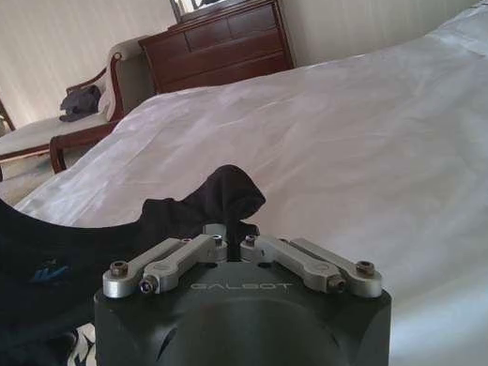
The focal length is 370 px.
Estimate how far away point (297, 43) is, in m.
3.210
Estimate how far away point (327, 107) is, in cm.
82.6
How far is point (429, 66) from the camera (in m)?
0.902
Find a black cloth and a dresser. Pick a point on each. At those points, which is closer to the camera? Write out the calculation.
Black cloth: pixel (80, 103), depth ~ 331.7 cm
Dresser: pixel (235, 44), depth ~ 286.0 cm
Depths: 286.0 < 331.7
Closer to the camera: dresser
